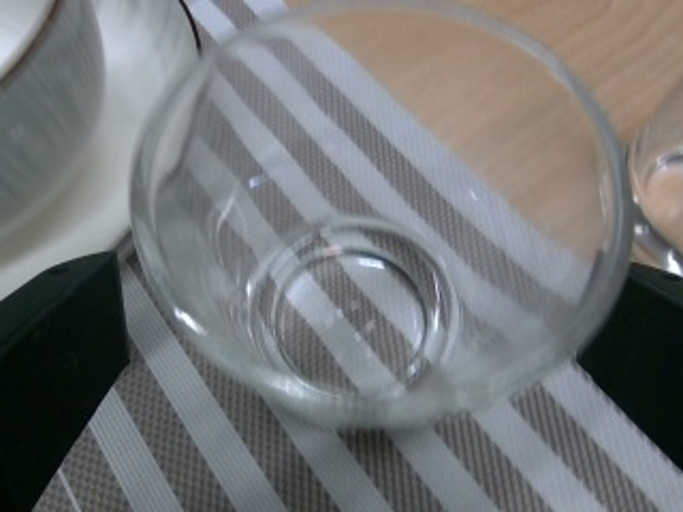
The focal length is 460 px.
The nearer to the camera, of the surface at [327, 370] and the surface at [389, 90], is the surface at [327, 370].
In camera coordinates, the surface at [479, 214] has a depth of 0.165 m.
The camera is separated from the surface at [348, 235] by 0.160 m.
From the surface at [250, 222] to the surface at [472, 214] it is 0.077 m.
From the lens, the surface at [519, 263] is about 0.157 m away.
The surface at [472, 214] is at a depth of 0.165 m.
